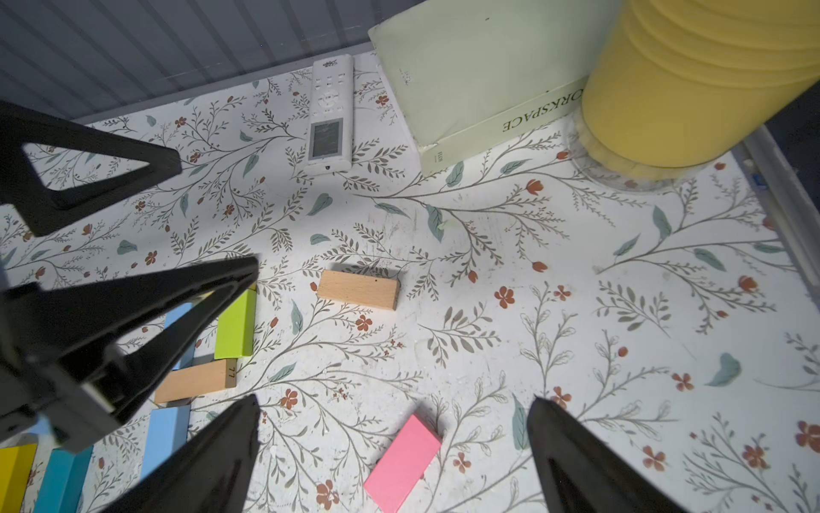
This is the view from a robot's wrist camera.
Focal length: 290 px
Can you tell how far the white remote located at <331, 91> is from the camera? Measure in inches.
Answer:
13.7
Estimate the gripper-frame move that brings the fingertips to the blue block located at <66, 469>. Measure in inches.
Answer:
left: 12.1, down: 7.8, forward: 3.5
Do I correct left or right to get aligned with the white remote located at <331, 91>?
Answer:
left
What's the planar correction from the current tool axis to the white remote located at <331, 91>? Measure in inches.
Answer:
left: 3.3, up: 3.7
